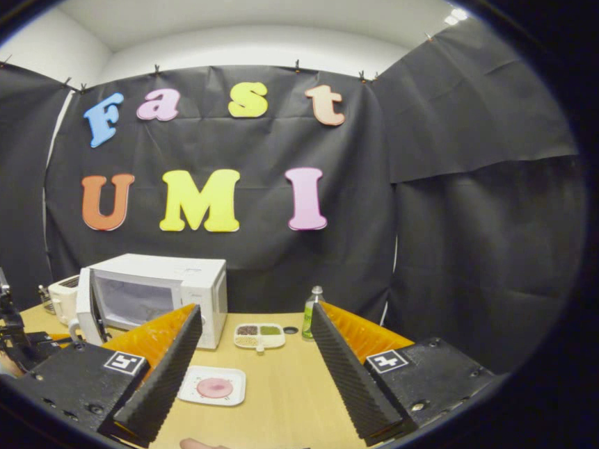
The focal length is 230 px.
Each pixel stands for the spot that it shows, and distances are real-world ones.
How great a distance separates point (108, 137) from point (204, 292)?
0.967 meters

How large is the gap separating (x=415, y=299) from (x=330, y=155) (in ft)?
2.606

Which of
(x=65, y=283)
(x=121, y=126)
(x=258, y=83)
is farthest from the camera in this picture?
(x=258, y=83)

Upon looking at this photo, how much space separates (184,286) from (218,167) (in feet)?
1.980

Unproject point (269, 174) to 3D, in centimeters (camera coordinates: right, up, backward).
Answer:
(-12.0, 24.0, -90.5)

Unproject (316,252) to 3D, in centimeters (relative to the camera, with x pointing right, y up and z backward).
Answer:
(7.6, -13.4, -93.7)

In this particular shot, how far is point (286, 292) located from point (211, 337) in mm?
442

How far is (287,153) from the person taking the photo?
3.017ft

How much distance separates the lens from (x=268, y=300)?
2.948ft

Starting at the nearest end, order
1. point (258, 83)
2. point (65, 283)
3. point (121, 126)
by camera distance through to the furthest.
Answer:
point (65, 283)
point (121, 126)
point (258, 83)

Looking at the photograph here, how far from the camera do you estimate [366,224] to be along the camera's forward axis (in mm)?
960

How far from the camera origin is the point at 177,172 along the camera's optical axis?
82.4 cm

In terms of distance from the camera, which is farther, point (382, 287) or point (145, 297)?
point (382, 287)

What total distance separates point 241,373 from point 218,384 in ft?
0.235

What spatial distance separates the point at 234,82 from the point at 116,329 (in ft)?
4.378

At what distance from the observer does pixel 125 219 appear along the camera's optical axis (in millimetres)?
769

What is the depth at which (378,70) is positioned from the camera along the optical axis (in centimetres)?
106.6

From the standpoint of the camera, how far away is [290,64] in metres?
0.982

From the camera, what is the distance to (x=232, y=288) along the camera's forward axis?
862 mm

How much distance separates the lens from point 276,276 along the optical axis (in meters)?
0.903

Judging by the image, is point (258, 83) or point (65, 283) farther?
point (258, 83)

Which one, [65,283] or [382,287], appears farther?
[382,287]

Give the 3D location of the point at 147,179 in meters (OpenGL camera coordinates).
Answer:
(-0.654, 0.226, -0.786)
